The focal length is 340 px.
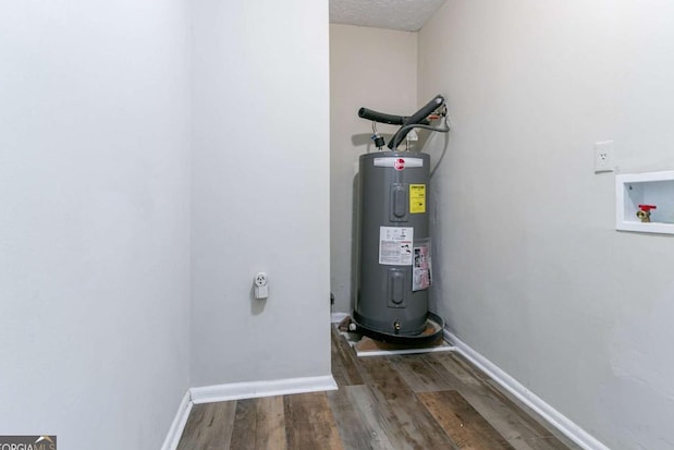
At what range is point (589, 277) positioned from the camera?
1336mm

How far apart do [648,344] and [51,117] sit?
1719 millimetres

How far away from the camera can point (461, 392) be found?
1.73 m

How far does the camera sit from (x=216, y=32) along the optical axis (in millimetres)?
1630

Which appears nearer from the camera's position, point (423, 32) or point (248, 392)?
point (248, 392)

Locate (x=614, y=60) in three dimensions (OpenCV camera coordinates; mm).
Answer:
(980, -581, 1222)

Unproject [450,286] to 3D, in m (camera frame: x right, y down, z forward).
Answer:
(0.78, 0.42, 2.37)

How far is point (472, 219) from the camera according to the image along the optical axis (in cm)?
213

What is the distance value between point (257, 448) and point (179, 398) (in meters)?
0.42

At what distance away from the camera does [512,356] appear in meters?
1.75

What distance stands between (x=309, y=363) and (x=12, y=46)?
1.62m

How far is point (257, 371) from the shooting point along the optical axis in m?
1.71

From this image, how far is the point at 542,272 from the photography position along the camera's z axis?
1570mm

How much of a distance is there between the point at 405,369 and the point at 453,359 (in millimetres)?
354

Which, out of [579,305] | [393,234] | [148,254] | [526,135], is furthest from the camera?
[393,234]

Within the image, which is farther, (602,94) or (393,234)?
(393,234)

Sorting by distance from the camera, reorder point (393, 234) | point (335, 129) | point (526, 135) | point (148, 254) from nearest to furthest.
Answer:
1. point (148, 254)
2. point (526, 135)
3. point (393, 234)
4. point (335, 129)

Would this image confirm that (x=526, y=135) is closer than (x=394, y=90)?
Yes

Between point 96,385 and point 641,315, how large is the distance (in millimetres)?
1603

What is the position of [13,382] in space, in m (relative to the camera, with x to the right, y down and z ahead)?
(-0.51, 0.25, 0.53)

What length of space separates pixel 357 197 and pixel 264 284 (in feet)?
3.93

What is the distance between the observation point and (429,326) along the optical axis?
242cm

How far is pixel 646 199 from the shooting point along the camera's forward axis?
1.17m
